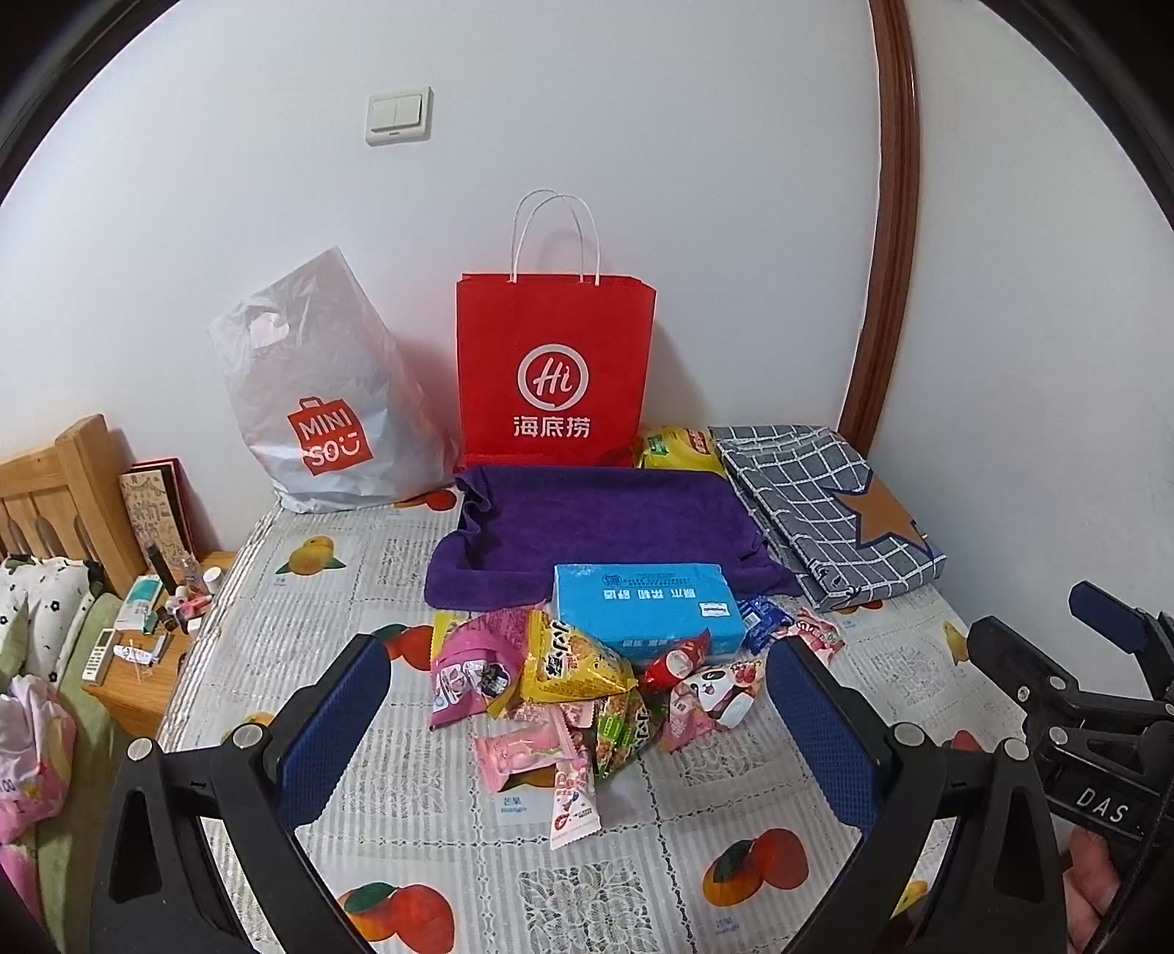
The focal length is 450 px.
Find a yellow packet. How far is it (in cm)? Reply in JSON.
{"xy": [569, 667], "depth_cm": 29.4}
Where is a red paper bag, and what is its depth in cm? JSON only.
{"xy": [552, 352], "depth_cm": 50.4}
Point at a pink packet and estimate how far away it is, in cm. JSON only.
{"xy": [544, 743], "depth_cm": 27.0}
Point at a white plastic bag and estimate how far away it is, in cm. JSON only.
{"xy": [332, 412], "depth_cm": 44.6}
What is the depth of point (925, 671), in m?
0.356
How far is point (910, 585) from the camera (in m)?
0.452
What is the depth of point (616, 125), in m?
0.446
